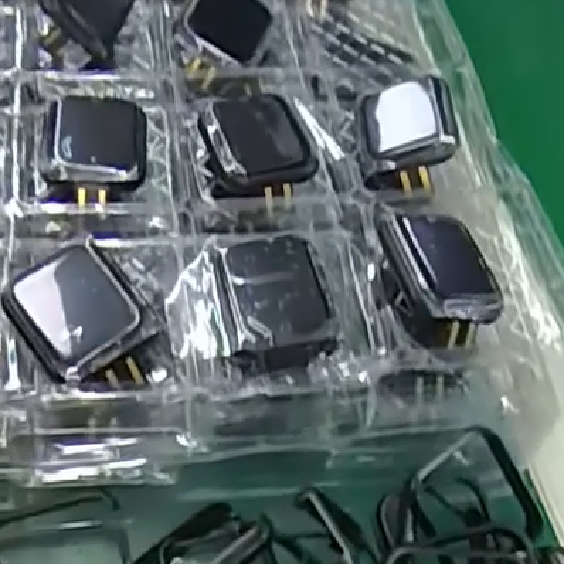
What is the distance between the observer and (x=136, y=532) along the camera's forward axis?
28.7 centimetres

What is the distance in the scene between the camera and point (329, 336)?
276mm

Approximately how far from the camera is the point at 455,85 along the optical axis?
36.5 cm

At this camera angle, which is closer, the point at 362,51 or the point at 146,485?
the point at 146,485

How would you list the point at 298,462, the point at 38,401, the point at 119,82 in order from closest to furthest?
the point at 38,401 < the point at 298,462 < the point at 119,82

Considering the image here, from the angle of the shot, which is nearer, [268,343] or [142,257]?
[268,343]

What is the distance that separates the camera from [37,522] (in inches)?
10.82

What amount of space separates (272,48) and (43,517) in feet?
0.707

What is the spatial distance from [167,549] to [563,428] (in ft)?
0.427

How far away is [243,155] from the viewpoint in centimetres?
30.9

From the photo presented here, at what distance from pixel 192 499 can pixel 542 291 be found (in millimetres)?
135

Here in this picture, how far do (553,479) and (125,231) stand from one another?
165mm

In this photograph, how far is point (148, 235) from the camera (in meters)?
0.309

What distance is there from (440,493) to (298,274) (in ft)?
0.288

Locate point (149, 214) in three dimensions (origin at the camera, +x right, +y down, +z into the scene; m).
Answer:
(-0.046, -0.023, 0.306)

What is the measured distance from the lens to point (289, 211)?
31.3 centimetres

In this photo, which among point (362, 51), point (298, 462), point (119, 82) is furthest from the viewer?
point (362, 51)

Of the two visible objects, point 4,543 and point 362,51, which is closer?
point 4,543

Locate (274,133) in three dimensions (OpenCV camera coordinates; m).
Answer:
(-0.003, -0.052, 0.319)

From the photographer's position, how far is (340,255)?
1.026 ft

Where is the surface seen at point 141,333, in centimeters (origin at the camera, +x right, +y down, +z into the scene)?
(-4.2, 1.5, 26.2)

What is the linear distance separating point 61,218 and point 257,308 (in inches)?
3.06

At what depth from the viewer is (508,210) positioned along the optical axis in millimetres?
323
